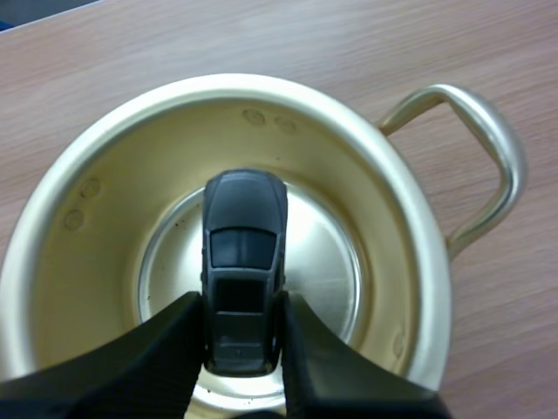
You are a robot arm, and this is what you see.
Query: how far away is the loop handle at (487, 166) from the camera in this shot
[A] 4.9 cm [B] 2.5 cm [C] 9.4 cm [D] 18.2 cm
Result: [D]
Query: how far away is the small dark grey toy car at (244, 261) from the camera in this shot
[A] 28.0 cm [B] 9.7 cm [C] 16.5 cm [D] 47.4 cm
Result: [B]
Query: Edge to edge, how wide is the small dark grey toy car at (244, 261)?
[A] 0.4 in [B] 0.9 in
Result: [B]
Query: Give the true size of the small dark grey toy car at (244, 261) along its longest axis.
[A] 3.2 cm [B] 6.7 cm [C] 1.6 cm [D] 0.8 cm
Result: [B]
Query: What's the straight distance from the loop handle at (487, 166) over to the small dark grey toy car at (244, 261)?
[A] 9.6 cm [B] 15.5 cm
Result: [B]
